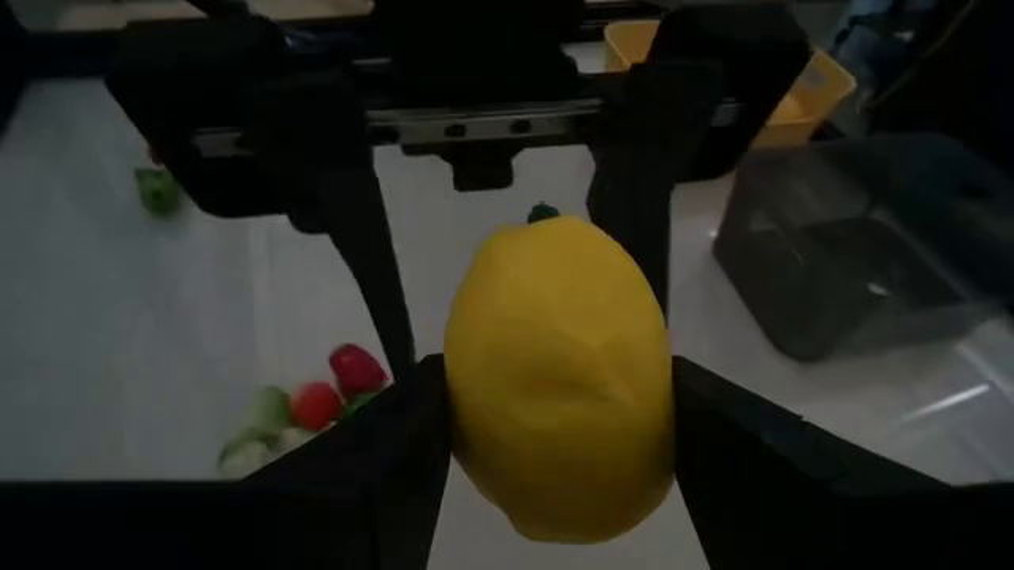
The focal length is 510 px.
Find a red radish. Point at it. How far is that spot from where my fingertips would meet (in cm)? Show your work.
Where the fingertips would meet: at (560, 375), depth ≈ 10.9 cm
Red radish: at (314, 401), depth ≈ 26.9 cm
Ahead = object depth − fingertip depth = 26.9 − 10.9 = 16.0 cm
Right of the fingertips ≈ -11.4 cm
Down from the fingertips ≈ 4.1 cm
Distance = √(ahead² + right² + down²) = √(16.0² + (-11.4)² + 4.1²) = 20.1 cm
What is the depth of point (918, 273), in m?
0.403
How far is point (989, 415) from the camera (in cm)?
32.4
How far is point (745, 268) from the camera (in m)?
0.367
